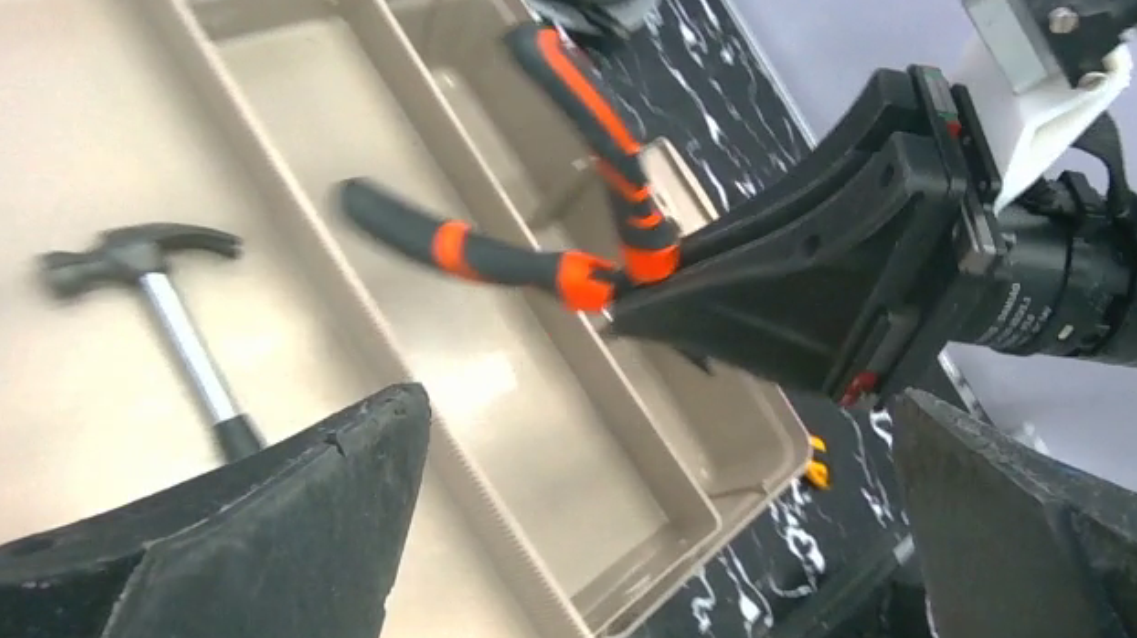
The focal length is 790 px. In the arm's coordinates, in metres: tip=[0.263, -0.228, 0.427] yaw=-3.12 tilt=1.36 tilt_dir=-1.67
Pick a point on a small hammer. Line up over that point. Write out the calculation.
Small hammer: at (127, 262)
Spot straight below the gripper: (397, 556)
Error right in the image: about -0.118 m
Error up in the image: about 0.097 m
Image right, in the arm's axes = (cos(yaw), sin(yaw)) = (cos(-3.12), sin(-3.12)) = (-1.000, -0.022)
Image up, in the arm's axes = (-sin(yaw), cos(yaw)) = (0.022, -1.000)
Move = error right * image right + error up * image up = -0.118 * (-1.000, -0.022) + 0.097 * (0.022, -1.000) = (0.120, -0.094) m
Target = tip + move = (0.263, -0.228) + (0.120, -0.094) = (0.383, -0.322) m
Distance to move = sqrt(0.120^2 + (-0.094)^2) = 0.152 m
Lined up before the move (within 0.02 m)? 0.152 >= 0.02, so no
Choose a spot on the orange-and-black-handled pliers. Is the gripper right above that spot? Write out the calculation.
Orange-and-black-handled pliers: at (556, 66)
Spot straight below the gripper: (397, 556)
Error right in the image: about -0.015 m (as if seen from straight overhead; perspective puts the point's pixel right of the landing spot)
Error up in the image: about 0.098 m
Image right, in the arm's axes = (cos(yaw), sin(yaw)) = (cos(-3.12), sin(-3.12)) = (-1.000, -0.022)
Image up, in the arm's axes = (-sin(yaw), cos(yaw)) = (0.022, -1.000)
Move = error right * image right + error up * image up = -0.015 * (-1.000, -0.022) + 0.098 * (0.022, -1.000) = (0.017, -0.098) m
Target = tip + move = (0.263, -0.228) + (0.017, -0.098) = (0.280, -0.326) m
Distance to move = sqrt(0.017^2 + (-0.098)^2) = 0.099 m
Lined up (within 0.02 m)? 0.099 >= 0.02, so no
